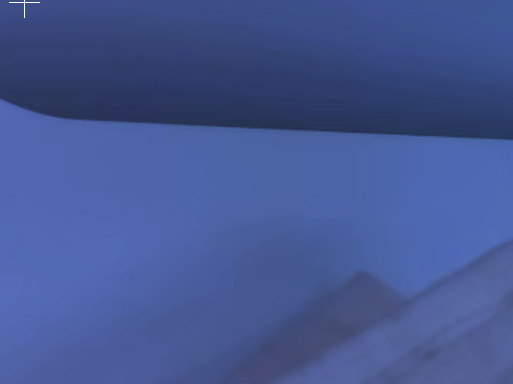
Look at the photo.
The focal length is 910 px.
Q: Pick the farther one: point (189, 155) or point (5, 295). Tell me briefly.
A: Point (189, 155) is more distant.
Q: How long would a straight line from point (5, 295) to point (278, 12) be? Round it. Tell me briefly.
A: Close to 0.15 meters.
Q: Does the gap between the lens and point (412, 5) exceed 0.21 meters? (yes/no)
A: yes
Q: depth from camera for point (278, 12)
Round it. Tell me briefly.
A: Roughly 0.35 meters.
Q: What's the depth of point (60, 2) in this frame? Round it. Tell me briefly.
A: Depth: 0.32 meters.
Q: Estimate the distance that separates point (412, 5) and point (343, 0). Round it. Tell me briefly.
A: roughly 0.03 meters
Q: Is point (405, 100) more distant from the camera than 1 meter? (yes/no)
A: no
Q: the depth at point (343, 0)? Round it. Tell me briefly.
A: About 0.35 meters from the camera.
